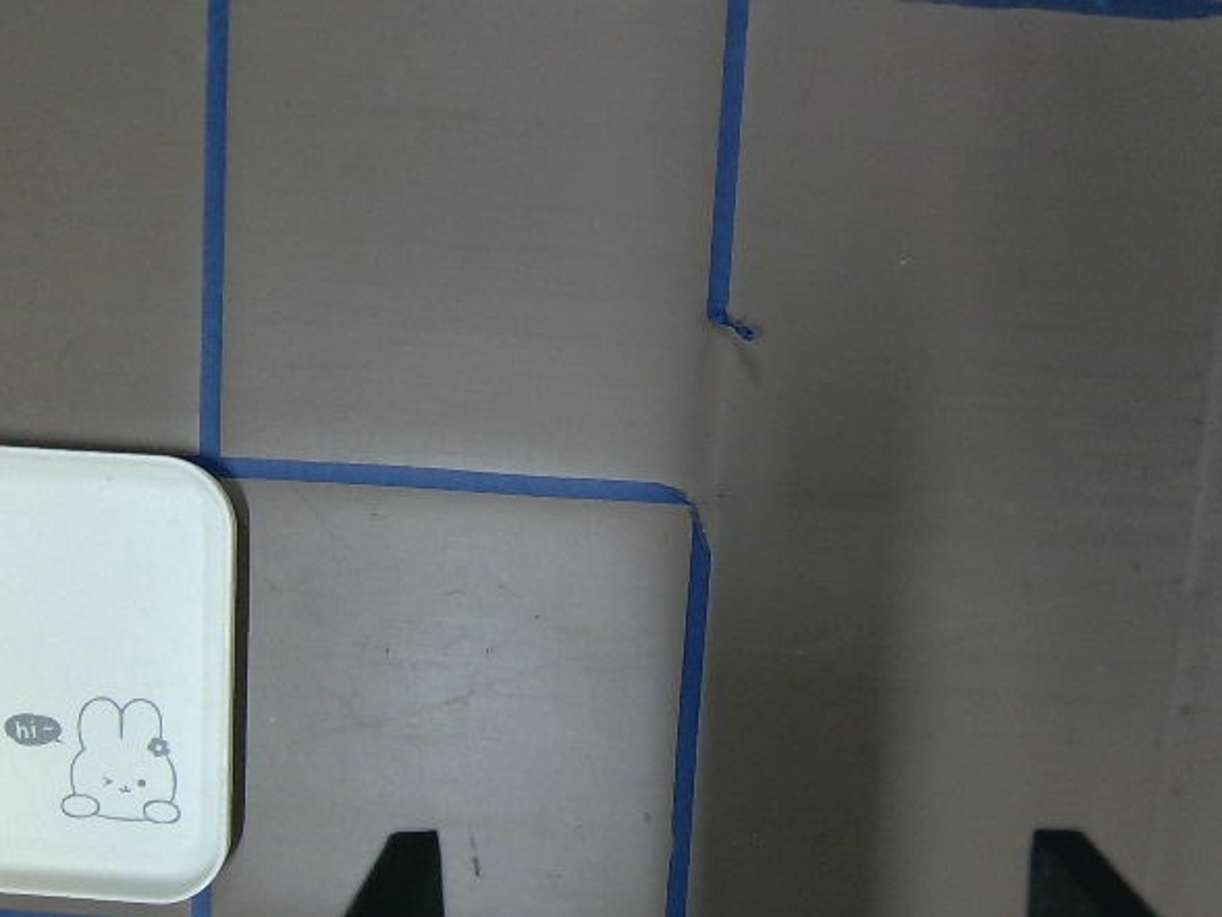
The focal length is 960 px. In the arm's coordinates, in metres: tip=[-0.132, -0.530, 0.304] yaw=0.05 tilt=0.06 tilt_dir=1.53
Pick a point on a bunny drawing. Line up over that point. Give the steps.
Bunny drawing: pixel (121, 774)
Where the gripper would land: (697, 588)
Gap right in the picture ≈ -0.291 m
Gap up in the picture ≈ -0.090 m
Picture right, in the arm's axes = (cos(yaw), sin(yaw)) = (cos(0.05), sin(0.05)) = (0.999, 0.050)
Picture up, in the arm's axes = (-sin(yaw), cos(yaw)) = (-0.050, 0.999)
Move = gap right × picture right + gap up × picture up = -0.291 × (0.999, 0.050) + (-0.090) × (-0.050, 0.999) = (-0.286, -0.104) m
New position = tip + move = (-0.132, -0.530) + (-0.286, -0.104) = (-0.418, -0.634) m
Distance to move = √((-0.286)² + (-0.104)²) = 0.304 m
Lined up before moving (within 0.02 m)? 0.304 ≥ 0.02, so no
